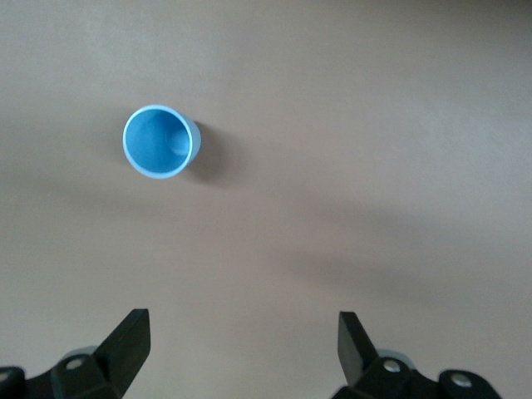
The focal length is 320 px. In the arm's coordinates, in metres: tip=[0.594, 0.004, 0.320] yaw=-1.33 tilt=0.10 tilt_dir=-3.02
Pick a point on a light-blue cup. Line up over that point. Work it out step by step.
Light-blue cup: pixel (161, 140)
Spot straight below the gripper: (260, 196)
Gap right in the picture: about -0.136 m
Gap up in the picture: about 0.083 m
Picture right, in the arm's axes = (cos(yaw), sin(yaw)) = (cos(-1.33), sin(-1.33)) = (0.238, -0.971)
Picture up, in the arm's axes = (-sin(yaw), cos(yaw)) = (0.971, 0.238)
Move = gap right * picture right + gap up * picture up = -0.136 * (0.238, -0.971) + 0.083 * (0.971, 0.238) = (0.048, 0.152) m
New position = tip + move = (0.594, 0.004) + (0.048, 0.152) = (0.642, 0.156) m
Length of the move = sqrt(0.048^2 + 0.152^2) = 0.159 m
Lined up to begin with (within 0.02 m)? 0.159 >= 0.02, so no
